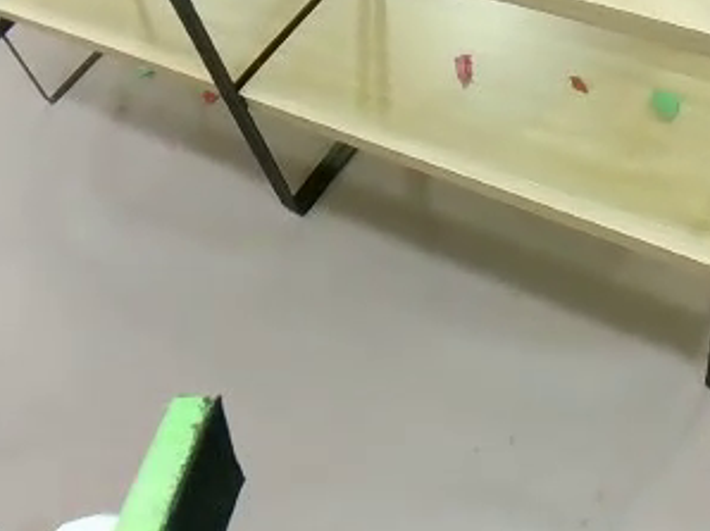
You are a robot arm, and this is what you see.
Q1. If I'm looking through this camera, how far away is the bare tabletop at (468, 322)?
A1. 68.3 centimeters

Q2. How far does the spot at (620, 358) lie from the point of view of this shot?
A2. 62.8 centimeters

Q3. which one is more distant the spot at (351, 241) or the spot at (556, 417)
A3. the spot at (351, 241)

Q4. Where along the depth axis is the spot at (210, 384), counting from the camera?
A4. 72.0 centimeters

Q5. Given the spot at (55, 222) and the spot at (125, 382), return the one farther from the camera.
A5. the spot at (55, 222)

Q6. How far does the spot at (125, 1) lie from the point of view of this shot?
A6. 78.5 centimeters

